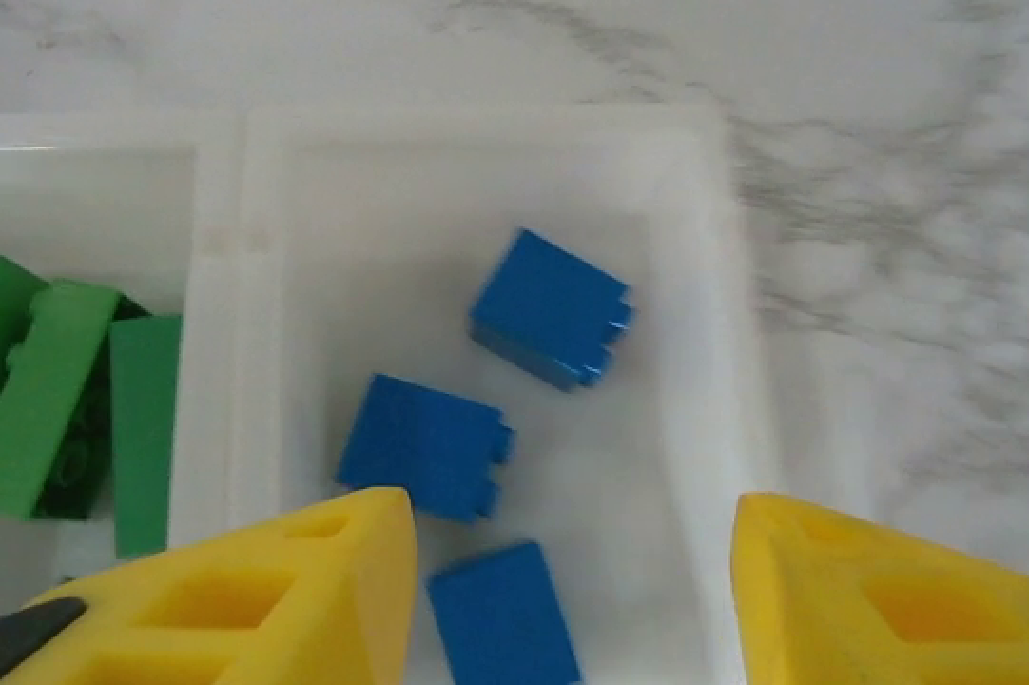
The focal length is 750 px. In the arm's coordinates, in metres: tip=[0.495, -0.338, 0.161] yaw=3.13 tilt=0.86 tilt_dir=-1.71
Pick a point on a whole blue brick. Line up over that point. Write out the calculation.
Whole blue brick: pixel (546, 311)
Going straight down, the gripper lands at: (516, 540)
Gap right in the picture ≈ 0.007 m
Gap up in the picture ≈ 0.065 m
Picture right, in the arm's axes = (cos(yaw), sin(yaw)) = (cos(3.13), sin(3.13)) = (-1.000, 0.012)
Picture up, in the arm's axes = (-sin(yaw), cos(yaw)) = (-0.012, -1.000)
Move = gap right × picture right + gap up × picture up = 0.007 × (-1.000, 0.012) + 0.065 × (-0.012, -1.000) = (-0.008, -0.065) m
Target = tip + move = (0.495, -0.338) + (-0.008, -0.065) = (0.487, -0.403) m
Length of the move = √((-0.008)² + (-0.065)²) = 0.065 m
Lined up before the move (within 0.02 m)? 0.065 ≥ 0.02, so no
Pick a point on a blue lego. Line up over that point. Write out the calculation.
Blue lego: pixel (508, 651)
Going straight down, the gripper lands at: (516, 540)
Gap right in the picture ≈ -0.001 m
Gap up in the picture ≈ -0.027 m
Picture right, in the arm's axes = (cos(yaw), sin(yaw)) = (cos(3.13), sin(3.13)) = (-1.000, 0.012)
Picture up, in the arm's axes = (-sin(yaw), cos(yaw)) = (-0.012, -1.000)
Move = gap right × picture right + gap up × picture up = -0.001 × (-1.000, 0.012) + (-0.027) × (-0.012, -1.000) = (0.001, 0.027) m
Target = tip + move = (0.495, -0.338) + (0.001, 0.027) = (0.496, -0.311) m
Length of the move = √(0.001² + 0.027²) = 0.027 m
Lined up before the move (within 0.02 m)? 0.027 ≥ 0.02, so no
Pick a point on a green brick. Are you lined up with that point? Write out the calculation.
Green brick: pixel (145, 347)
Going straight down, the gripper lands at: (516, 540)
Gap right in the picture ≈ -0.104 m
Gap up in the picture ≈ 0.050 m
Picture right, in the arm's axes = (cos(yaw), sin(yaw)) = (cos(3.13), sin(3.13)) = (-1.000, 0.012)
Picture up, in the arm's axes = (-sin(yaw), cos(yaw)) = (-0.012, -1.000)
Move = gap right × picture right + gap up × picture up = -0.104 × (-1.000, 0.012) + 0.050 × (-0.012, -1.000) = (0.103, -0.051) m
Target = tip + move = (0.495, -0.338) + (0.103, -0.051) = (0.598, -0.389) m
Length of the move = √(0.103² + (-0.051)²) = 0.115 m
Lined up (within 0.02 m)? 0.115 ≥ 0.02, so no
